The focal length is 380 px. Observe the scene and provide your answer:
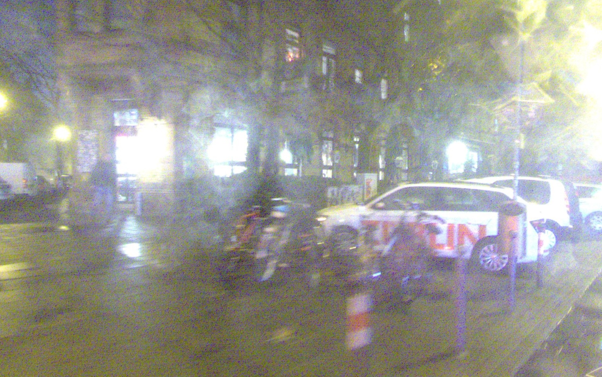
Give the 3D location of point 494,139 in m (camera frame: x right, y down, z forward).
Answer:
(16.61, -4.02, 33.18)

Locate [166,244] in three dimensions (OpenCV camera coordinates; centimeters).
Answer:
(-256, 101, 722)

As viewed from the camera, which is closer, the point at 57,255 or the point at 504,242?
the point at 504,242

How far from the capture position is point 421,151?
23916mm

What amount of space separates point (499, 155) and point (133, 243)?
115 ft

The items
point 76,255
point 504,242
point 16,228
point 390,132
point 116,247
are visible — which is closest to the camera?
point 504,242

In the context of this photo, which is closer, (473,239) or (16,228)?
(473,239)

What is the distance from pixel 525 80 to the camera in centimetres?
538

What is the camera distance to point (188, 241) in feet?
24.4

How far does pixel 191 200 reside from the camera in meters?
11.4

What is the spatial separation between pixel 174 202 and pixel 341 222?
6.82m

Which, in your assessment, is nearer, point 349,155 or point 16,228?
point 16,228

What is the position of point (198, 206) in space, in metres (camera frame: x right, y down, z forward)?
(-2.99, 0.48, 10.98)

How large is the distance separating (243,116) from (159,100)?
4.53m

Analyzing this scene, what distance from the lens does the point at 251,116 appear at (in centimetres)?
818

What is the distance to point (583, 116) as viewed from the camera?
65.1m

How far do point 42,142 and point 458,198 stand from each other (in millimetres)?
76213

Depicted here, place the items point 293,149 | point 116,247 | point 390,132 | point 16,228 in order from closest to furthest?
point 116,247 < point 16,228 < point 293,149 < point 390,132

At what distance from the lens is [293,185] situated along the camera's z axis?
34.1ft

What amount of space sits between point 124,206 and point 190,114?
3.74 metres

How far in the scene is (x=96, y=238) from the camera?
25.3ft

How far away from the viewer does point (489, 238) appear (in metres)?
6.38

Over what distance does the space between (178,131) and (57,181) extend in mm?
14939
